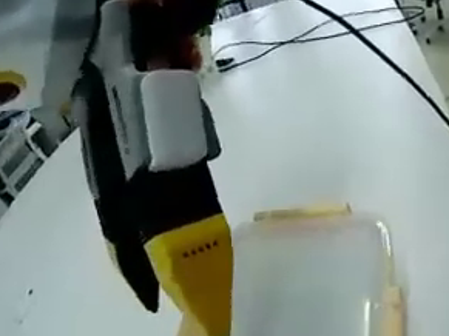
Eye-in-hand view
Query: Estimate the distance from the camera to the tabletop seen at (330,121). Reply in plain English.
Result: Seen from the camera, the tabletop seen at (330,121) lies at a depth of 40 centimeters.
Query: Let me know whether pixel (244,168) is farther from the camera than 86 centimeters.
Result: No
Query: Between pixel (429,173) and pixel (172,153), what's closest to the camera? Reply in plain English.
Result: Between pixel (429,173) and pixel (172,153), the one closer to the camera is pixel (172,153).
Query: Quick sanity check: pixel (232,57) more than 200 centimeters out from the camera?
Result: No
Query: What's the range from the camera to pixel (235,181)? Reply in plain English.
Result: Along the camera's viewing axis, pixel (235,181) is 38 centimeters out.
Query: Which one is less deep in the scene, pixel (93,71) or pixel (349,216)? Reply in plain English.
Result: Of pixel (349,216) and pixel (93,71), the one nearer the lens is pixel (93,71).
